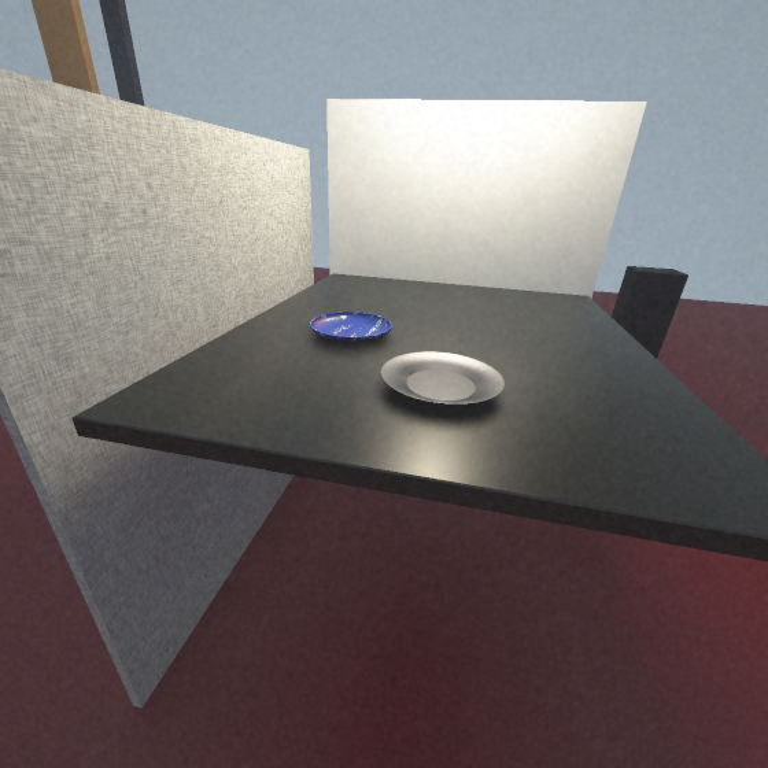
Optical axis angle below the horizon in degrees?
26
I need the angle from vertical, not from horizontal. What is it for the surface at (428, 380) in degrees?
90
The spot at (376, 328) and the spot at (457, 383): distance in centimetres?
28.2
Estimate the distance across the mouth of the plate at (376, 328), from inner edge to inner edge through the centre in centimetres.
16.1
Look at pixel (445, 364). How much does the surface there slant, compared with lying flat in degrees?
22
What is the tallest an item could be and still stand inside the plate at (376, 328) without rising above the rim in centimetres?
1.6
